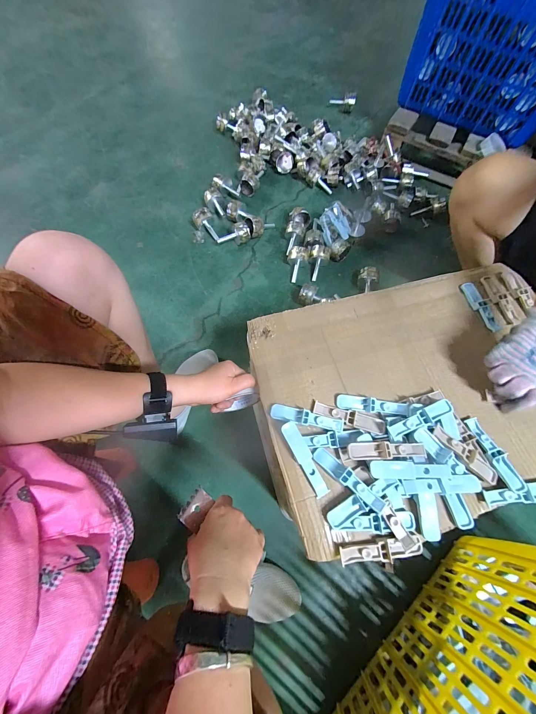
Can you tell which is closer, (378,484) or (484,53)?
(378,484)

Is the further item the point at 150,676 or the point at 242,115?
the point at 242,115

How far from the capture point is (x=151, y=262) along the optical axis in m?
0.88

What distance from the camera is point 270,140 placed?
102.0 centimetres

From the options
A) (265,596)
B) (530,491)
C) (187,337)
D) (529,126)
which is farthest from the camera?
(529,126)

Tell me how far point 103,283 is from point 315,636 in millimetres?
753

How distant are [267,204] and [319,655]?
123.7 cm

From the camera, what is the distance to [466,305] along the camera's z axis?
1.578 ft

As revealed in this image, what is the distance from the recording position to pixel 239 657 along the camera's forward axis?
21.2 cm

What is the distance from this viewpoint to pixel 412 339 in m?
0.45

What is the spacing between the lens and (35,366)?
1.035 feet

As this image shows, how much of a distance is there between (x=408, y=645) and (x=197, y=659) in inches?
19.68

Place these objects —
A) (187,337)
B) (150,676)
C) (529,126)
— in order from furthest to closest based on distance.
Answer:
(529,126)
(187,337)
(150,676)

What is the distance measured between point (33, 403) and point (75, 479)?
0.310 feet

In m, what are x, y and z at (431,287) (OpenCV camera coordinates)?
(0.294, -0.125, 0.495)

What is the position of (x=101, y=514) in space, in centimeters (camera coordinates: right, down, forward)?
(-18.8, 17.9, 31.1)

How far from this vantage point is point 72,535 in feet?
0.93

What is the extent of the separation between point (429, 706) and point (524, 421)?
41.1 centimetres

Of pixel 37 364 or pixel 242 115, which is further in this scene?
pixel 242 115

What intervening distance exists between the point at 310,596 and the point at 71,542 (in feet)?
1.70

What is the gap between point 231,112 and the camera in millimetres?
1069

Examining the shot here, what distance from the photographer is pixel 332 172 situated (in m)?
0.99

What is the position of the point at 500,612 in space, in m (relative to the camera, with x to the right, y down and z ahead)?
(0.341, 0.375, 0.402)
